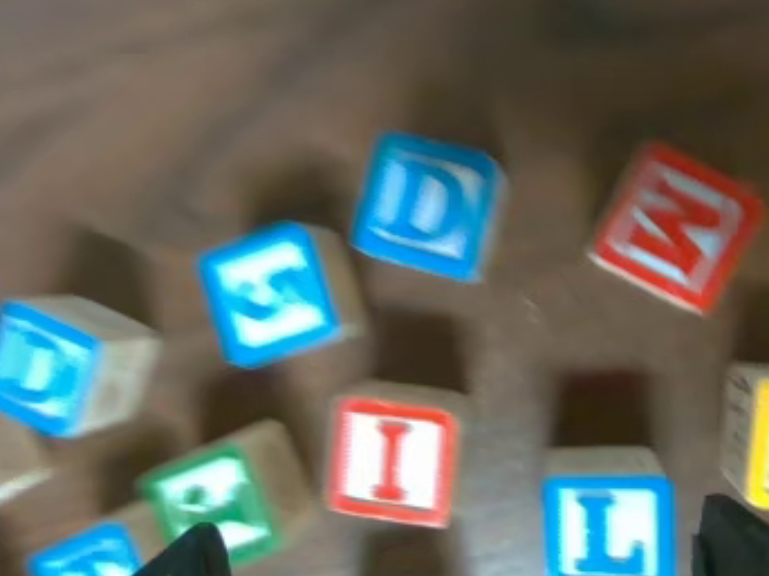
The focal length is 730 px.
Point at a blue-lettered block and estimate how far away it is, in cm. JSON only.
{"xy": [422, 227], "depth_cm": 17.9}
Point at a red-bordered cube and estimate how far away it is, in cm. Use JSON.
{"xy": [682, 220], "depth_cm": 17.0}
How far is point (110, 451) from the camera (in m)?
0.228
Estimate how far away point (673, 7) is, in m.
0.199
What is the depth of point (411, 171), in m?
0.179
